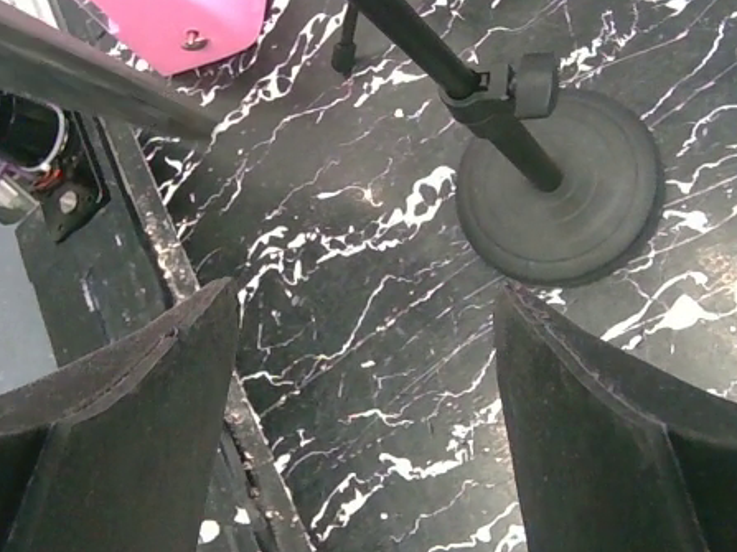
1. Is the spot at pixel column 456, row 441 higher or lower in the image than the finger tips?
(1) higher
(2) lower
(2) lower
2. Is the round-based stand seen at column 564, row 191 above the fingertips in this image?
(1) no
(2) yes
(2) yes
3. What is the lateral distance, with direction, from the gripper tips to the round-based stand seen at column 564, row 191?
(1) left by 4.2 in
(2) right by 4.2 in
(2) right by 4.2 in
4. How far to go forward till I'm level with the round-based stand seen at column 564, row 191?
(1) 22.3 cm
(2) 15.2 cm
(2) 15.2 cm
